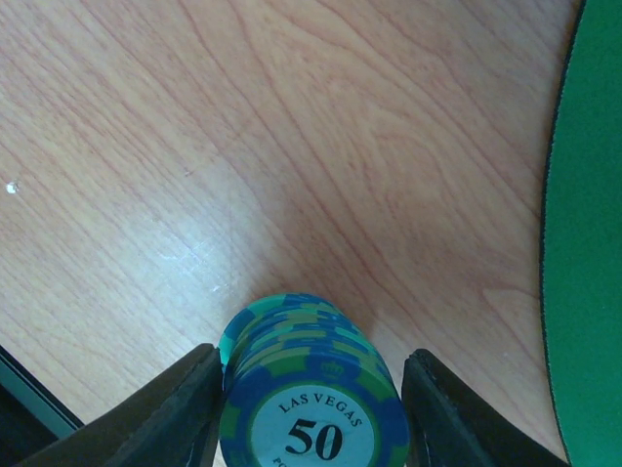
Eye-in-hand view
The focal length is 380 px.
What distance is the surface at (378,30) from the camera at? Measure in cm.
9.9 cm from the camera.
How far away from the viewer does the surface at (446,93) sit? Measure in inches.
Around 4.0 in.
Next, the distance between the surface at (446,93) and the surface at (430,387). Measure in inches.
I'd say 2.9 in.
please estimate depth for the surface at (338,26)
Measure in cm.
That's 9.9 cm.
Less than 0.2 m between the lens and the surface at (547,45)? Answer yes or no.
yes
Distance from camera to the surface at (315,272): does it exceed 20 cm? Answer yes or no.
no
